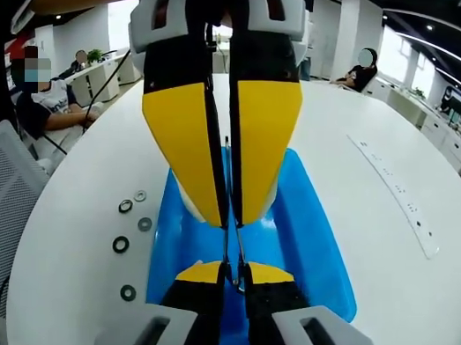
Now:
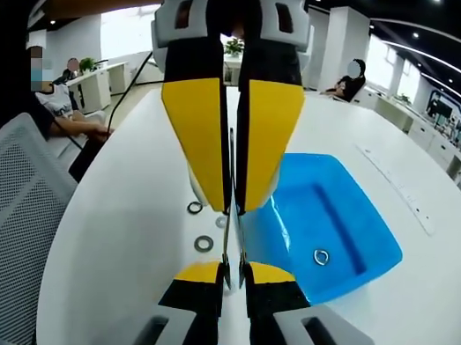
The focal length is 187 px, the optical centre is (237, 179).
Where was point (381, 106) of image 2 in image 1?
[394, 99]
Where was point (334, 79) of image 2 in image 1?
[346, 69]
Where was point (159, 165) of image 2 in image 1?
[114, 162]
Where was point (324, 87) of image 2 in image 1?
[336, 77]
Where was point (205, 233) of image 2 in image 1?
[129, 236]
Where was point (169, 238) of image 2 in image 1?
[100, 236]
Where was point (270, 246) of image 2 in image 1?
[182, 261]
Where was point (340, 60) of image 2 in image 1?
[353, 49]
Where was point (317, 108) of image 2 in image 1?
[313, 96]
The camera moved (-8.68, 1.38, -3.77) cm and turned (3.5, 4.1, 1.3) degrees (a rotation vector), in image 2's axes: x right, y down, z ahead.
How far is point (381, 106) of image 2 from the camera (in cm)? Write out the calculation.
Same point in image 1: (394, 99)
Lens distortion: too large to triangulate
Depth by eye: about 210.7 cm
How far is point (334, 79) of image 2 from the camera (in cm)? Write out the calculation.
Same point in image 1: (346, 69)
Lens distortion: too large to triangulate
Depth by eye: about 322.5 cm
